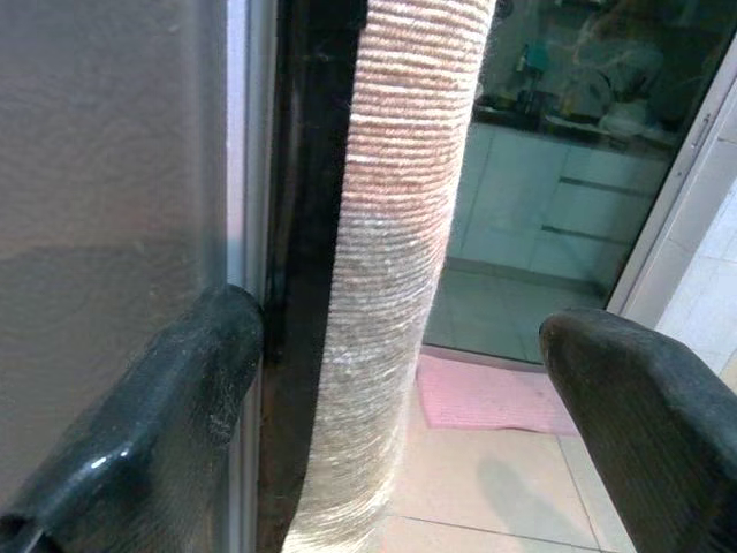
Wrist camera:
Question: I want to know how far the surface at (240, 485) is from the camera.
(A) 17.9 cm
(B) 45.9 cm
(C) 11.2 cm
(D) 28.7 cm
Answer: C

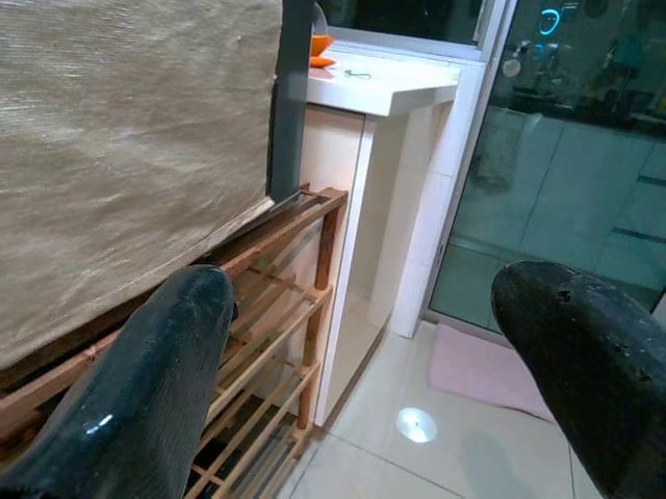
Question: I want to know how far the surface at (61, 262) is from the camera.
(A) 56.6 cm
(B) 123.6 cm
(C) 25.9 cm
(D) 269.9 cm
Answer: C

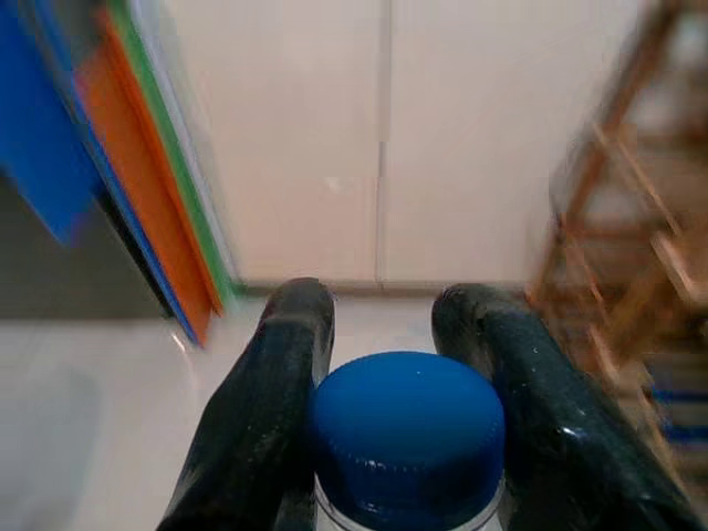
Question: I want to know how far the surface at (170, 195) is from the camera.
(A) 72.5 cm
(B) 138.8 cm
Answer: A

